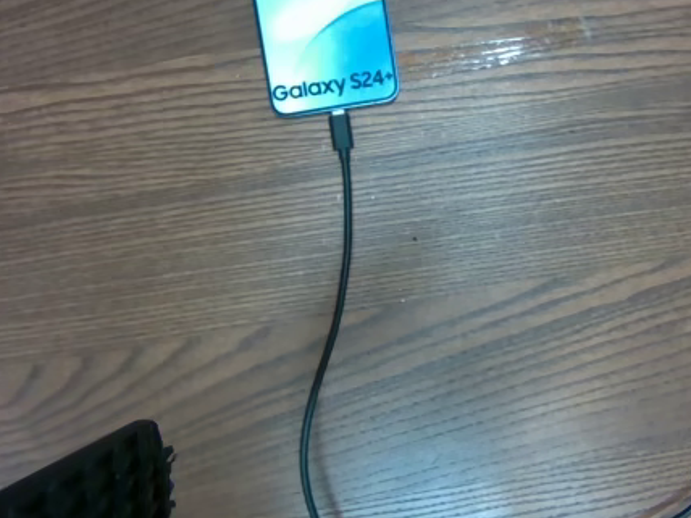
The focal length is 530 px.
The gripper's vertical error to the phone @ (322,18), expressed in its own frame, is 6.8 centimeters up.
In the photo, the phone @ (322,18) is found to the left of the gripper.
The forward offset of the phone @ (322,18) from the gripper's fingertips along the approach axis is 25.9 centimeters.
